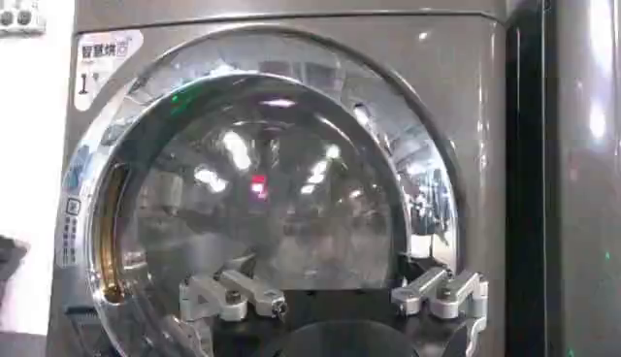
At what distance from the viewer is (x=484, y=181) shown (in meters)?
0.41

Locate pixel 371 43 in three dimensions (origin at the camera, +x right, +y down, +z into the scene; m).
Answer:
(0.081, -0.202, 0.457)

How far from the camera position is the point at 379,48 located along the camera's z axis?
0.45m

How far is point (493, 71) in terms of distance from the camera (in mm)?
427

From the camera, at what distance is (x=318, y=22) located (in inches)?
18.64

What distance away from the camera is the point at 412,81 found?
17.38 inches

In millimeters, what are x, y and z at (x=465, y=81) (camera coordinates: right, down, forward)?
(204, -141, 433)

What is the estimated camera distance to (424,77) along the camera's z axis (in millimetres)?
440

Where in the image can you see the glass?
(271,174)

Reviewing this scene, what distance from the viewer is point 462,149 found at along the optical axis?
0.42m

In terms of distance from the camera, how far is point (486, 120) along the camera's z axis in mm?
420
